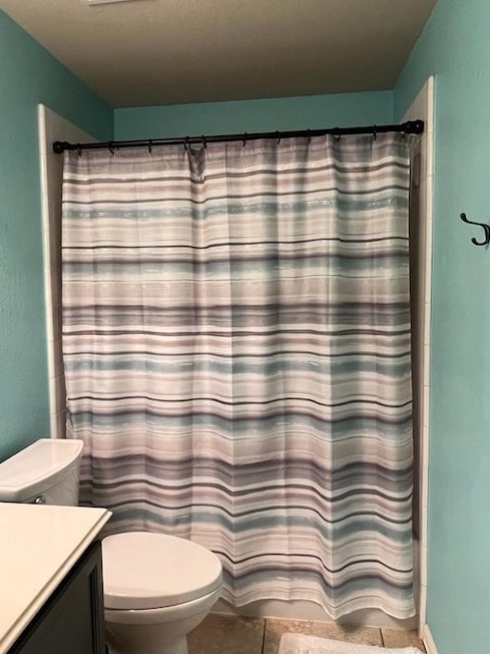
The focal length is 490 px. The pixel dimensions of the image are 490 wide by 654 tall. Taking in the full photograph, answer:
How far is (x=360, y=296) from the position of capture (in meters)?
1.82

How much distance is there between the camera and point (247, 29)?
1.77 m

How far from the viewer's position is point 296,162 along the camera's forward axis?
1.80 m

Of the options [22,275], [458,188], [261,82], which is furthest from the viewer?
[261,82]

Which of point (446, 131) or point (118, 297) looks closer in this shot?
point (446, 131)

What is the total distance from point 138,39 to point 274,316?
3.81 ft

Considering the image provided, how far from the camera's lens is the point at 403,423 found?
1839mm

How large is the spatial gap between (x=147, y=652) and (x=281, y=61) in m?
2.23

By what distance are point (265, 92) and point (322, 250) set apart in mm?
1099

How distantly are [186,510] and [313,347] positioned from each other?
33.3 inches

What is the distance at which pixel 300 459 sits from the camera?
1.93 meters

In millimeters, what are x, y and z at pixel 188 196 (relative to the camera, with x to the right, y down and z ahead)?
(-216, -502, 1865)

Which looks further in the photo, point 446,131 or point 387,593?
point 387,593

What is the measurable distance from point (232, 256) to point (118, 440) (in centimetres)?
88

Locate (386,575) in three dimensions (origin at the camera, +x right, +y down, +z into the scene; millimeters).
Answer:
(534, 939, 1917)

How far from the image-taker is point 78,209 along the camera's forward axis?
192cm

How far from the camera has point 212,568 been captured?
1590 mm

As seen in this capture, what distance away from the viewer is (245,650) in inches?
73.2

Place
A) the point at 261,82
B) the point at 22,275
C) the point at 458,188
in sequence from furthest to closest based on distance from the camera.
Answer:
the point at 261,82 > the point at 22,275 > the point at 458,188

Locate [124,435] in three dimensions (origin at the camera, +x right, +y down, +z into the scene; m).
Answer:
(-0.49, 0.44, 2.00)

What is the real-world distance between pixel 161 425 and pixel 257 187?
100 cm

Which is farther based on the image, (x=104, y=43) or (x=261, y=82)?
(x=261, y=82)

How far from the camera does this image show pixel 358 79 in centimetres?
229
